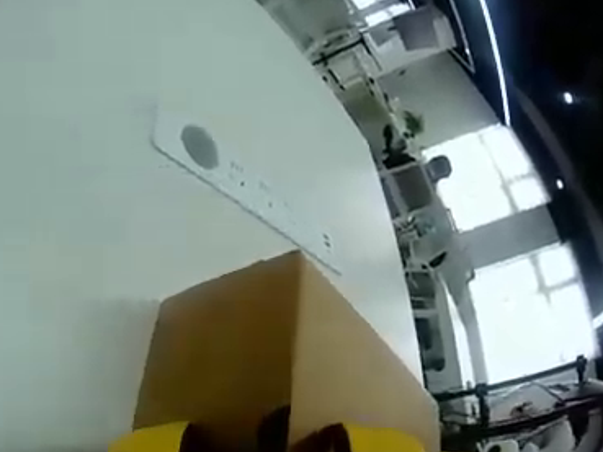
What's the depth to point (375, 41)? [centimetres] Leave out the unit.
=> 321
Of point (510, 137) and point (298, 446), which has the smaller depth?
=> point (298, 446)
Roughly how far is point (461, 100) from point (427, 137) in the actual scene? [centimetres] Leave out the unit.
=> 115
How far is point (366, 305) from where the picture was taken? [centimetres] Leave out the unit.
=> 51
